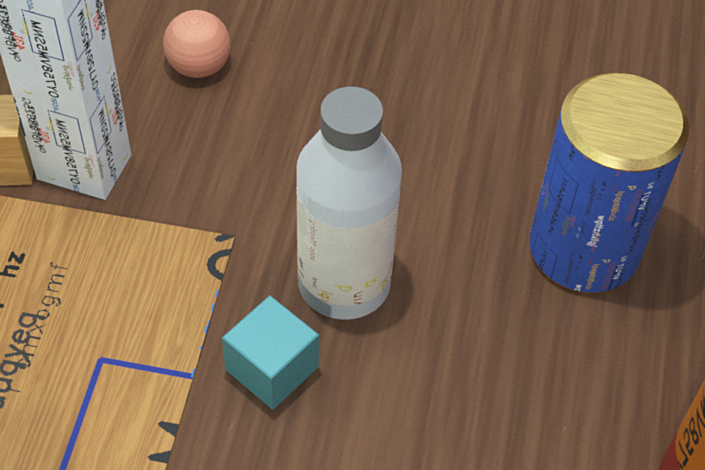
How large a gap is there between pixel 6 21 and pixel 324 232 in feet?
0.646

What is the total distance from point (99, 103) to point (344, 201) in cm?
16.9

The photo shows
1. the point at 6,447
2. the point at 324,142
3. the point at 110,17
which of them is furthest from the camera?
the point at 110,17

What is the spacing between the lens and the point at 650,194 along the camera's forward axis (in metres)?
0.648

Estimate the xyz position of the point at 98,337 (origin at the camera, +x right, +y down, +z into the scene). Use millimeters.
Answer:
(-141, 57, 696)

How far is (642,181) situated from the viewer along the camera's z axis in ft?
2.086

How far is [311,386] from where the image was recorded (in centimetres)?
68.5

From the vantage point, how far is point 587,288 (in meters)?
0.717

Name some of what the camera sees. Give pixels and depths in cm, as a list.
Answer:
- ball (197, 43): 77.9 cm
- can (606, 181): 63.7 cm

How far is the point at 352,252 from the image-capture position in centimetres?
65.6

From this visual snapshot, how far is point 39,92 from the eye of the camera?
2.253ft

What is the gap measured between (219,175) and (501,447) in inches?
9.51

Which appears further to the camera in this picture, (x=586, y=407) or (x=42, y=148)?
(x=42, y=148)

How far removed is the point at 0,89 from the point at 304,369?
0.288 m

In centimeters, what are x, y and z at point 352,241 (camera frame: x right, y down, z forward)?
(0.0, 0.4, 64.7)

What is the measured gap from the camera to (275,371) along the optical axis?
649mm

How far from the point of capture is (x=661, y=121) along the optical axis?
25.25 inches

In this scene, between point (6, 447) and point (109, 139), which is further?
point (109, 139)
